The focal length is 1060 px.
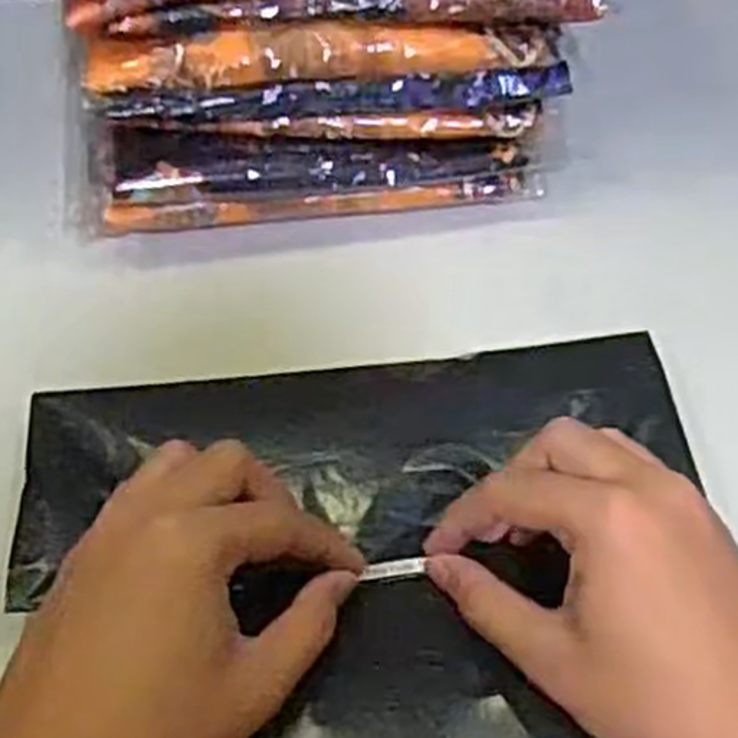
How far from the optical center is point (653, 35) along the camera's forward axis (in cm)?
63.7

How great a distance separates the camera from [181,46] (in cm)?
47.3

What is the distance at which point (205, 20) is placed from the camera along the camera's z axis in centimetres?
47.7

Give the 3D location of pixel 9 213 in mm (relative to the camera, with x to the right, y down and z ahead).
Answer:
(-196, -85, 576)

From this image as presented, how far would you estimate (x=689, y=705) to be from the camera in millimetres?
324

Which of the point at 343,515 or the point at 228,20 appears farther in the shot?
the point at 228,20

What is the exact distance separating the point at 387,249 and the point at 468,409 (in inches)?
5.66

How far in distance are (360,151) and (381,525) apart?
20.1 centimetres

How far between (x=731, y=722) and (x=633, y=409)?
16.2 cm

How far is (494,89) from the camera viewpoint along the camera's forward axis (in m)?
0.522

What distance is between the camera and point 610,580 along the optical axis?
340mm

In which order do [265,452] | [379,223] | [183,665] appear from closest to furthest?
[183,665]
[265,452]
[379,223]

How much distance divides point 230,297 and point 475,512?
22.1 centimetres

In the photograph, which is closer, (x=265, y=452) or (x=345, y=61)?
(x=265, y=452)

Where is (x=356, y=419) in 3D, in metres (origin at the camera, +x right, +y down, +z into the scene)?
(-0.006, 0.022, 0.456)

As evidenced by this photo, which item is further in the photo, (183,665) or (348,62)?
(348,62)

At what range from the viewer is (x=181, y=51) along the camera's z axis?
0.473 m

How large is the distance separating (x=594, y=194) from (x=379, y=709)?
31.6 cm

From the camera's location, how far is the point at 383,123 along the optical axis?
0.523 meters

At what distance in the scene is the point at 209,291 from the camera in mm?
556

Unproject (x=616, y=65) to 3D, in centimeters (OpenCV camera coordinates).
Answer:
(14.4, -17.7, 62.0)

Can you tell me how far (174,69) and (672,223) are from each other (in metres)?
0.273

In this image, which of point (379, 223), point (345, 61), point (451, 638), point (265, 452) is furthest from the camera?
point (379, 223)
